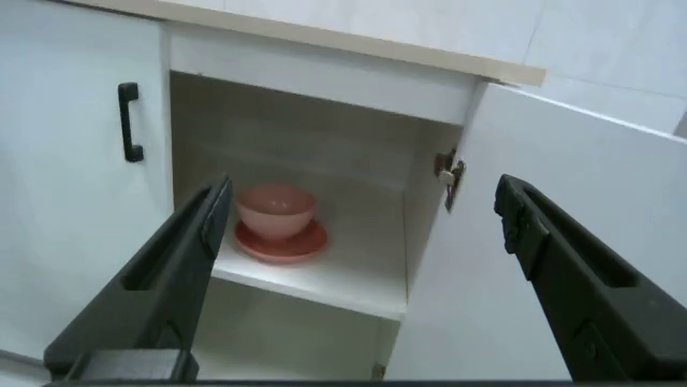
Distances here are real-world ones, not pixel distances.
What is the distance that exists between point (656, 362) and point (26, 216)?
704 millimetres

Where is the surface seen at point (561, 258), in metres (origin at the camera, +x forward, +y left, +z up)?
(0.090, -0.056, -0.016)

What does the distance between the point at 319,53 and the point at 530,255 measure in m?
0.323

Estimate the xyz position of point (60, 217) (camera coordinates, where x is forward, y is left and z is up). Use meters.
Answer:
(0.516, 0.413, -0.032)

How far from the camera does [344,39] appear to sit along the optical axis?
1.148 feet

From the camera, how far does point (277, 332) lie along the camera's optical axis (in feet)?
2.543

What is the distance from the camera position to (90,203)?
49.8 cm

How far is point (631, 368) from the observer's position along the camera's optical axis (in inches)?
2.59

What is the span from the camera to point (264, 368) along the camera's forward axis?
2.308 ft

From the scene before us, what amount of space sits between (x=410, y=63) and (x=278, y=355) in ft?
2.057

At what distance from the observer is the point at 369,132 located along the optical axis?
86.2 centimetres

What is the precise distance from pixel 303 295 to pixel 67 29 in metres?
0.442

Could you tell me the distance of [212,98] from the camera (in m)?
0.851

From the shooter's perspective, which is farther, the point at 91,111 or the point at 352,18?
the point at 352,18

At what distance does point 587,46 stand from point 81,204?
107.9cm

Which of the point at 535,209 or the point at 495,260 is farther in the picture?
the point at 495,260

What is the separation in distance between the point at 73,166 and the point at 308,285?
1.193ft

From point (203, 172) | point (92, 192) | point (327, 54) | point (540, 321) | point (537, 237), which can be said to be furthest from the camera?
point (203, 172)

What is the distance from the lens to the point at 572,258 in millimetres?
85

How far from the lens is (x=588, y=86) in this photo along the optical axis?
870 mm

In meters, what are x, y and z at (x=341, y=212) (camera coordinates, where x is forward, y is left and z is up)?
(0.730, 0.001, -0.035)

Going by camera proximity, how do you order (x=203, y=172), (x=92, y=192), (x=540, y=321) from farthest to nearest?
(x=203, y=172), (x=92, y=192), (x=540, y=321)

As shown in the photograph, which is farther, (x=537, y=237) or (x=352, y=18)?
(x=352, y=18)
